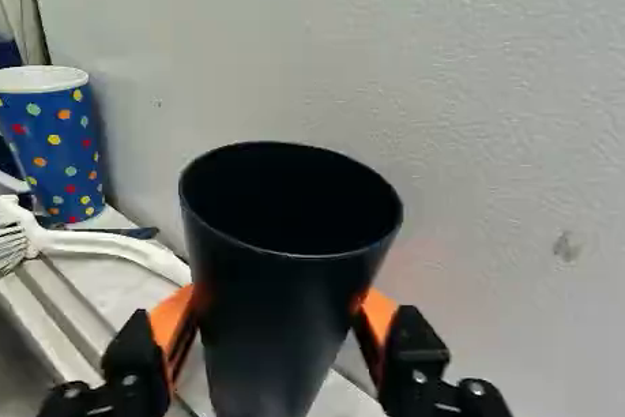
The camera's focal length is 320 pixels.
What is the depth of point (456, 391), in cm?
11.9
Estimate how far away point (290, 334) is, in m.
0.120
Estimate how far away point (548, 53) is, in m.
0.115
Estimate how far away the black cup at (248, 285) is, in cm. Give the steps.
Actual size: about 12.6 cm
Edges: (207, 371), (316, 147)
Size in the image = sqrt((316 - 207)^2 + (371 - 147)^2) = 249 px
Depth = focal length * actual size / size in the image = 320 * 12.6 / 249 = 16.2 cm
